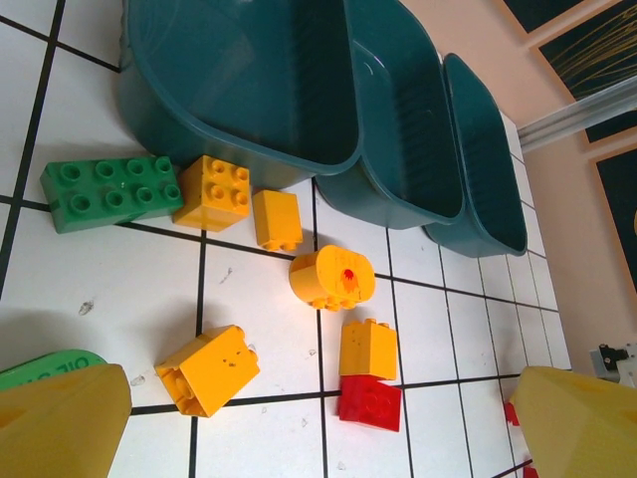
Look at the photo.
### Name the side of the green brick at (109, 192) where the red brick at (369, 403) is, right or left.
Right.

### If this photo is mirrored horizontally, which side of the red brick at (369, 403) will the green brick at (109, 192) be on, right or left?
Right.

